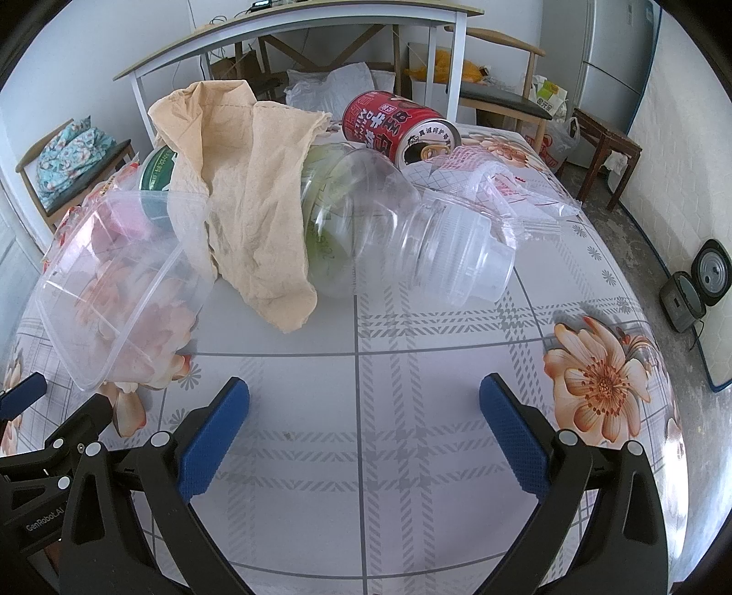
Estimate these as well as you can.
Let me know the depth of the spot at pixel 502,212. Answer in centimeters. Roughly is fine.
That's 12 centimeters.

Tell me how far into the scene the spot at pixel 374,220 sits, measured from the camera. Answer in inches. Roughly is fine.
It's about 4 inches away.

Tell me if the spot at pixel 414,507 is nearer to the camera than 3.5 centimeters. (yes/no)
No.

